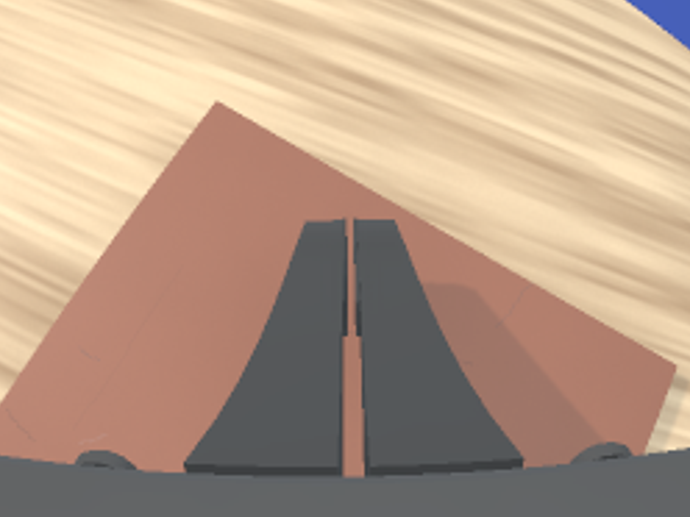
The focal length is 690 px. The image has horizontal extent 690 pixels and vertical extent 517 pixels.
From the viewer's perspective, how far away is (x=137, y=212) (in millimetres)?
126

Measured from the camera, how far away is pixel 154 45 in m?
0.14

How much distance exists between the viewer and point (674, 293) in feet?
0.46

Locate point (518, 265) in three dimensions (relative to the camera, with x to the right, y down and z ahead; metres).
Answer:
(0.035, 0.002, 0.138)

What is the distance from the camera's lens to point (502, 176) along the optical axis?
14.3 centimetres

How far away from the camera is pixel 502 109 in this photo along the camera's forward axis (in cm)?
14.8

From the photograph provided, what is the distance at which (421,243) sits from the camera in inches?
5.15

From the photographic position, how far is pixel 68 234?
0.13 meters

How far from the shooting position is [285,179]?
0.430 ft

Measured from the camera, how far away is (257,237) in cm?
12.7
